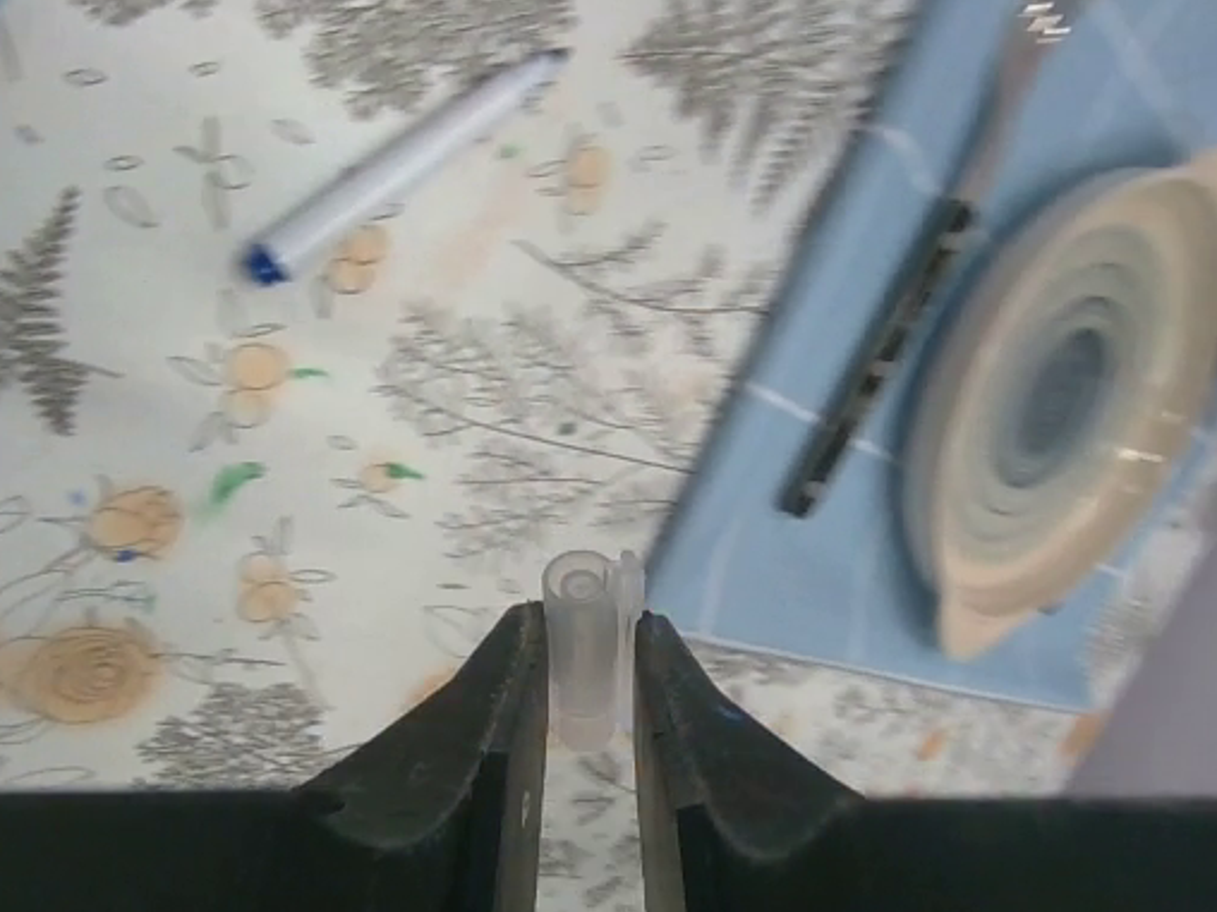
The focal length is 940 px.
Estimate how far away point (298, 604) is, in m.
0.240
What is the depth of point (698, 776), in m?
0.082
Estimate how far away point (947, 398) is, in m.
0.322
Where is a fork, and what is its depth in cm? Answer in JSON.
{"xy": [1038, 20], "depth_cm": 29.3}
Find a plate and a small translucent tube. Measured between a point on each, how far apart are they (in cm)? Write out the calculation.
Plate: pixel (1081, 362), depth ≈ 38.1 cm
Small translucent tube: pixel (592, 594), depth ≈ 13.8 cm
Gap across the image ≈ 21.3 cm
Depth gap = 38.1 - 13.8 = 24.3 cm
Distance = sqrt(gap across the image^2 + depth gap^2) = sqrt(21.3^2 + 24.3^2) = 32.3 cm
